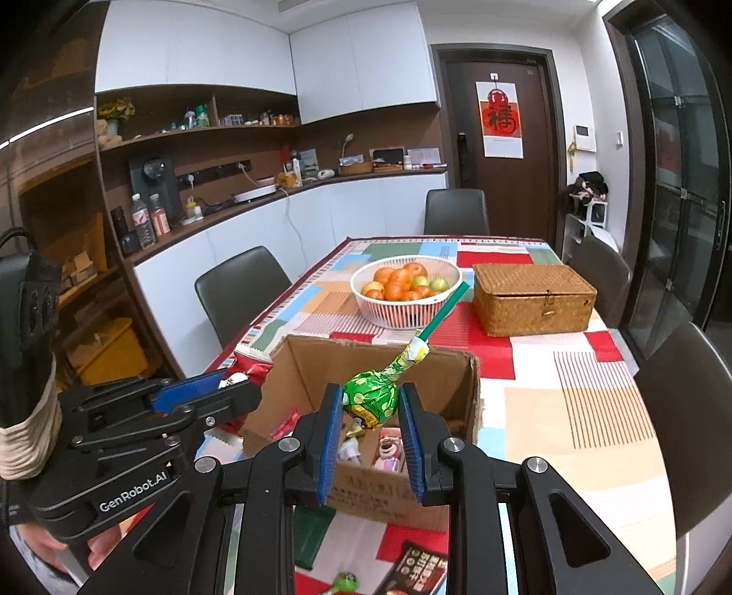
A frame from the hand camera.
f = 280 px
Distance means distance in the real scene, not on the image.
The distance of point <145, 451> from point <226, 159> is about 1.95m.
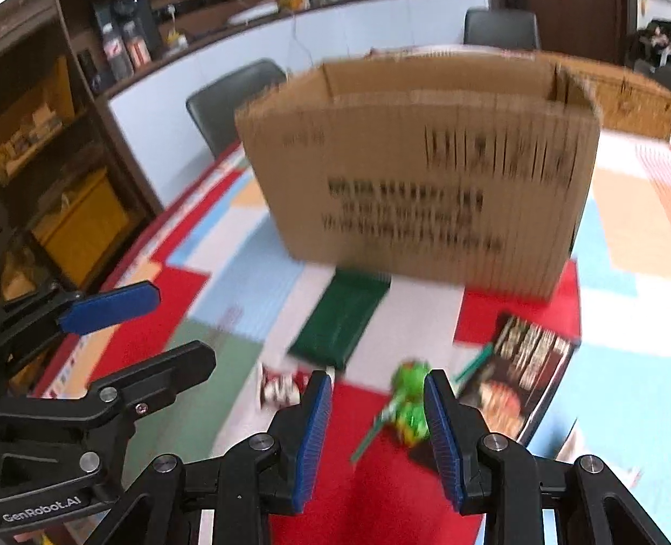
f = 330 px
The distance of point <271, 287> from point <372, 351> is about 0.12m.
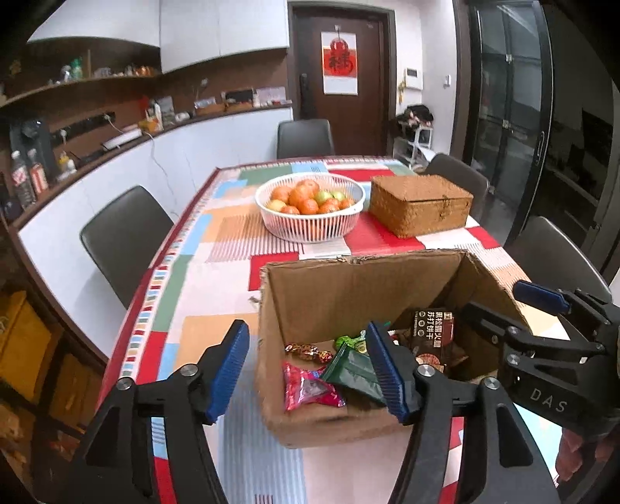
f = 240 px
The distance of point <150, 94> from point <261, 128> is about 1.18m.
